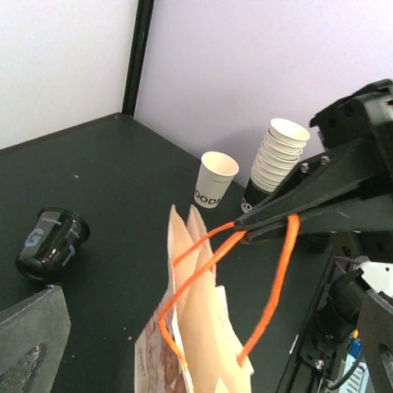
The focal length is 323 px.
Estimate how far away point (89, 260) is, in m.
0.56
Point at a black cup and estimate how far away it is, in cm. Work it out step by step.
Position in the image: (51, 241)
Edges: (36, 280), (70, 212)
Apparent size = sqrt((70 - 36)^2 + (280 - 212)^2) = 76 px
Real size: about 11.4 cm
Depth = focal length * real size / apparent size = 323 * 11.4 / 76 = 48.5 cm
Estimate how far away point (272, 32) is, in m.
0.73
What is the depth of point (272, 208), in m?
0.16
